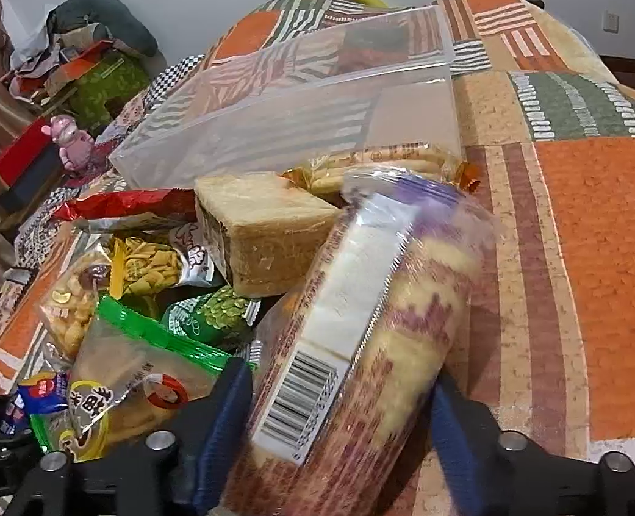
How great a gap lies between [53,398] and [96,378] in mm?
74

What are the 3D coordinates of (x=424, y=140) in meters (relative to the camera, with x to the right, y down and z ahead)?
(0.061, -0.068, 0.203)

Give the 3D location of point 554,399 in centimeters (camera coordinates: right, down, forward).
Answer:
(8.0, 4.7, 10.2)

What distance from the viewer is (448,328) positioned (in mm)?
94

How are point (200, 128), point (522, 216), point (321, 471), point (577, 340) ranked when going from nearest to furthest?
point (321, 471), point (577, 340), point (522, 216), point (200, 128)

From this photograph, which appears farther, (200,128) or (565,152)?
(200,128)

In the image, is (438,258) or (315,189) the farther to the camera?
(315,189)

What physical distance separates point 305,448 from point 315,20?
0.845 m

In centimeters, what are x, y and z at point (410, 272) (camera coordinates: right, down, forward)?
(2.3, 0.3, 9.2)

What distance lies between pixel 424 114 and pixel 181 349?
0.167m

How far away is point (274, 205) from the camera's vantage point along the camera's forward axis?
0.171m

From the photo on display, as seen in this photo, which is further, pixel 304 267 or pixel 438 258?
pixel 304 267

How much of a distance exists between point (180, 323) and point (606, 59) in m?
1.994

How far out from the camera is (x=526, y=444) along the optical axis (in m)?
0.067

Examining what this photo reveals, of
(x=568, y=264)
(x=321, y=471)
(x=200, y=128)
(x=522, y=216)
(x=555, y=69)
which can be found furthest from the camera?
(x=555, y=69)

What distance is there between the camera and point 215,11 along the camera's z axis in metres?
1.419

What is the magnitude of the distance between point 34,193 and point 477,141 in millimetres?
1247

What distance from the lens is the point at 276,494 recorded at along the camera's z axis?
0.088m

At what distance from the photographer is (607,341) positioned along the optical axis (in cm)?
10.8

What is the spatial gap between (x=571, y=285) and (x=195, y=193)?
0.191 m

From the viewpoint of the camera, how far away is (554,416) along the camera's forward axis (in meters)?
0.098

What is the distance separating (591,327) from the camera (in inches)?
4.52

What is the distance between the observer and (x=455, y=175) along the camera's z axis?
17.8cm
